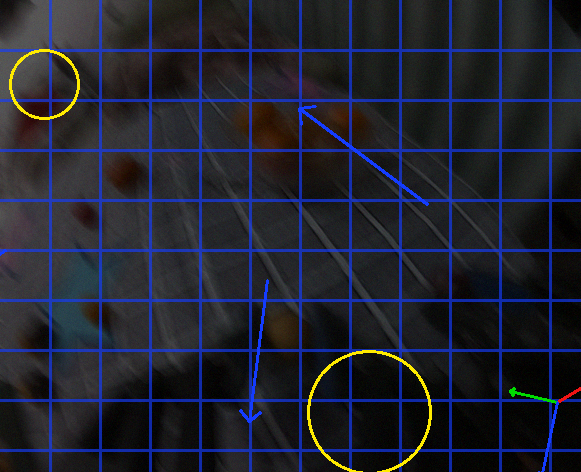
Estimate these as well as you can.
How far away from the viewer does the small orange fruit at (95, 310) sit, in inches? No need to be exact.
5 inches
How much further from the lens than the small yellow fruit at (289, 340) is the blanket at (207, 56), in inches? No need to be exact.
19 inches
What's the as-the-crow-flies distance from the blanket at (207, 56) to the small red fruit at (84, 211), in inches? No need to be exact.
27 inches
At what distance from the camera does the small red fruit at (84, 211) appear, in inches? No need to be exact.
7 inches
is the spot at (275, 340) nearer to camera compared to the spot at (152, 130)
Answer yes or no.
yes
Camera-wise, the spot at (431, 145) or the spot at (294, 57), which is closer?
the spot at (431, 145)
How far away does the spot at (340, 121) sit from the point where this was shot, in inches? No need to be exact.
6 inches
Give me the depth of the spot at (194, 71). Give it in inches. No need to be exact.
23 inches
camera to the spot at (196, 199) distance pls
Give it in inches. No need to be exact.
7 inches
